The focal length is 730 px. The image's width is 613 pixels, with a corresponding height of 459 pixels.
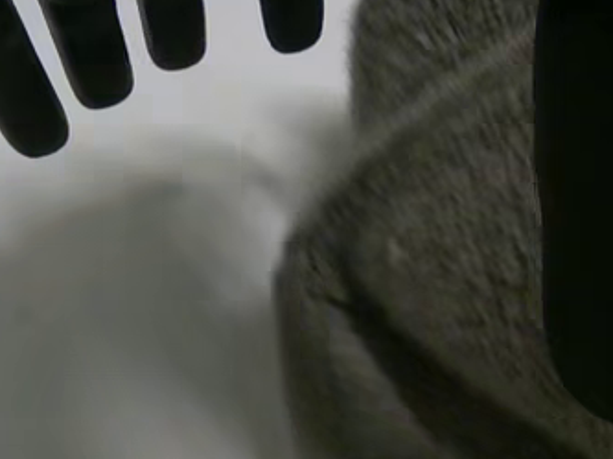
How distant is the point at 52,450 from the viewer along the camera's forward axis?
279mm

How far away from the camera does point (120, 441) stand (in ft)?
0.946

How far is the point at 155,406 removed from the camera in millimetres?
303

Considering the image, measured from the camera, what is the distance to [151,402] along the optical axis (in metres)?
0.303
